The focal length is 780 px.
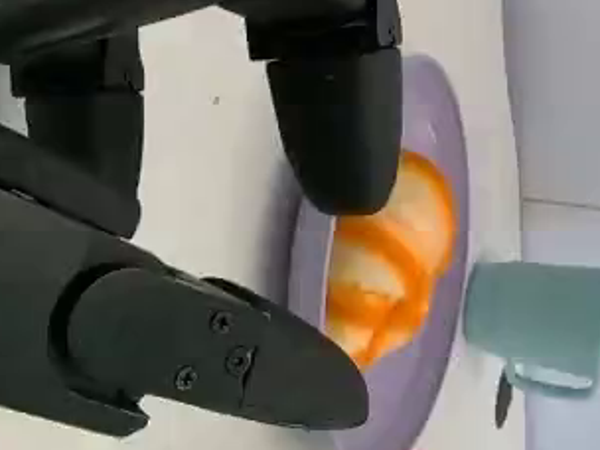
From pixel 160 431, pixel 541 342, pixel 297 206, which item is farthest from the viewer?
pixel 541 342

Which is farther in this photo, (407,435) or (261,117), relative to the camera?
(407,435)

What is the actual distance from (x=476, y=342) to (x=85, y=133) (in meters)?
0.487

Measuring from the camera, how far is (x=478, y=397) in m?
0.658

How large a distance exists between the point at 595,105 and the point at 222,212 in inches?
16.84

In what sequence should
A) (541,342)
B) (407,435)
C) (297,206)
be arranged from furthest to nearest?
1. (541,342)
2. (407,435)
3. (297,206)

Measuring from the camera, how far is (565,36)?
0.595m

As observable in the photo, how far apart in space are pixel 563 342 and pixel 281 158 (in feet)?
1.006

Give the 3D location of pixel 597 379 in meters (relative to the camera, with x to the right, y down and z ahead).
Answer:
(0.205, 0.107, 0.550)

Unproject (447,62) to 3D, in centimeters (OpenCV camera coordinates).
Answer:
(9.6, -10.7, 50.4)

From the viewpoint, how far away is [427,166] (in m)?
0.341

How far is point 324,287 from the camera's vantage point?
298mm

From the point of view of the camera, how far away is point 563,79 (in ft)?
2.019

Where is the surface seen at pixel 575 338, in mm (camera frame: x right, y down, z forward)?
(186, 77, 537)

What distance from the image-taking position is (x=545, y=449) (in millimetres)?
858

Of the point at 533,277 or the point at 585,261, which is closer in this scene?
the point at 533,277

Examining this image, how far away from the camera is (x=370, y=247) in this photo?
31.5 cm

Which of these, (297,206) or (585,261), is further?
(585,261)

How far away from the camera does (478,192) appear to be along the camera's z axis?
594 millimetres

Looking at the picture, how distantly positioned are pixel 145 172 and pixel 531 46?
45.3 cm

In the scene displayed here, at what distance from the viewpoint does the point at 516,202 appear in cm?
69.7

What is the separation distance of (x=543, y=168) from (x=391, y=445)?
349 millimetres

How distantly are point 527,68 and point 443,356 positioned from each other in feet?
0.928
